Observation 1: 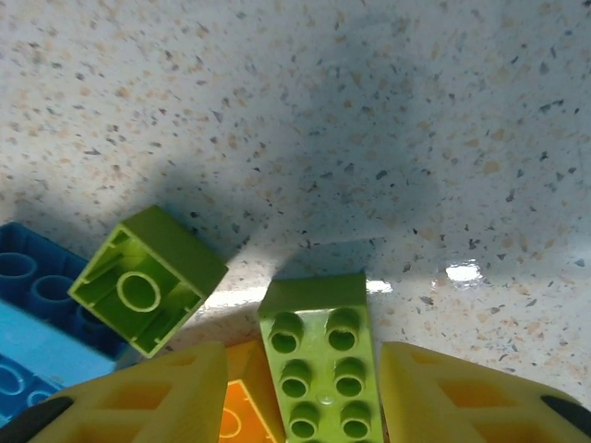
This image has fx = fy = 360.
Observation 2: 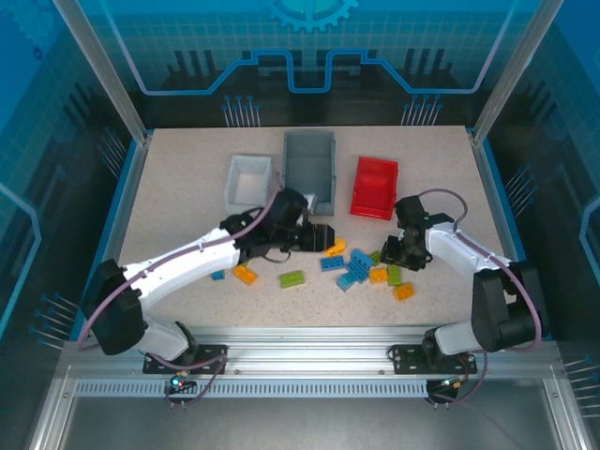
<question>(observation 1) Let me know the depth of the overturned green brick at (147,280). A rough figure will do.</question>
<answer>Approx. 11 cm.</answer>
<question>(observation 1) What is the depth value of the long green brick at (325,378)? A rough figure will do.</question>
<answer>Approx. 11 cm.</answer>
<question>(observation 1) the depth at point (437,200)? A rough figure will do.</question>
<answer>Approx. 10 cm.</answer>
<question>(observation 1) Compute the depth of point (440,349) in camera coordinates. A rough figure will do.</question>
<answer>Approx. 12 cm.</answer>
